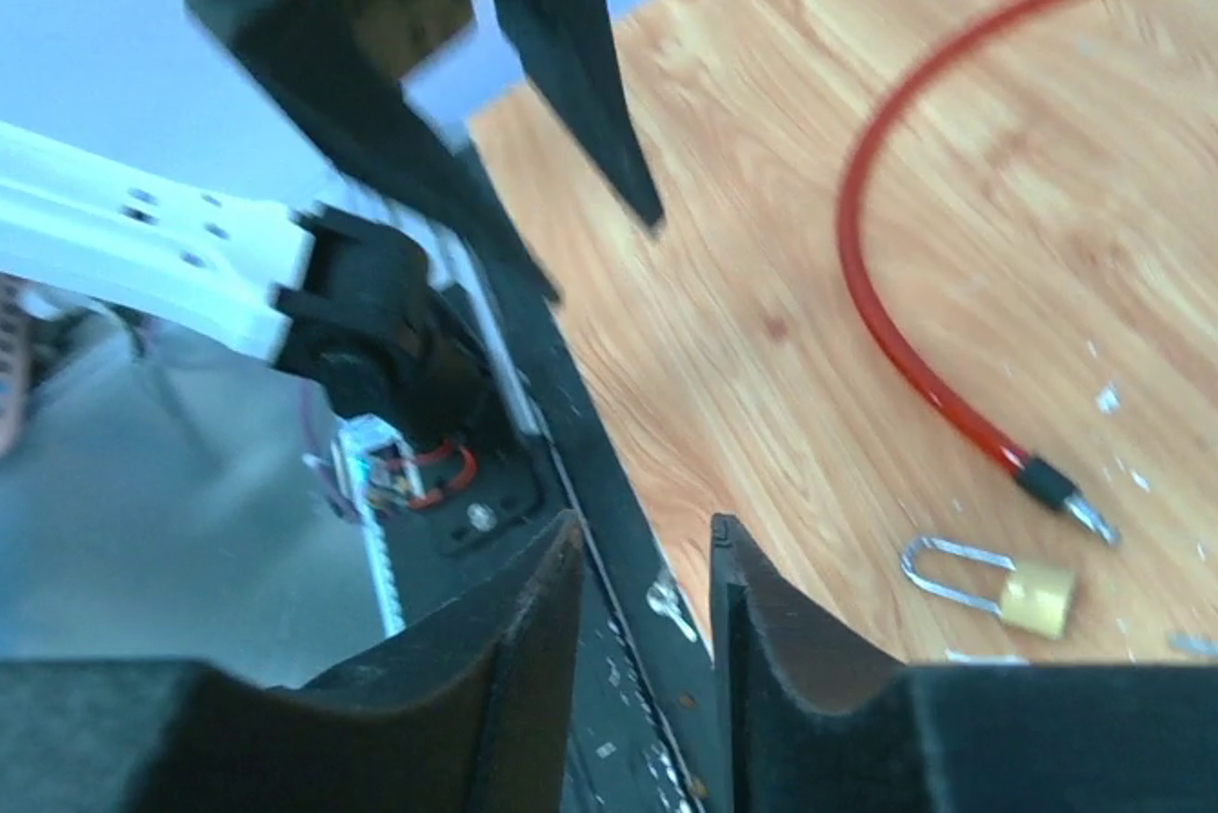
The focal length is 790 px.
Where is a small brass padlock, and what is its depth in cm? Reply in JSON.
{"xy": [1031, 608], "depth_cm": 32.9}
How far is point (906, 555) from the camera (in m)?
0.37
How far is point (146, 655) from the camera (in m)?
0.51
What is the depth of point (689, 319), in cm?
47.5
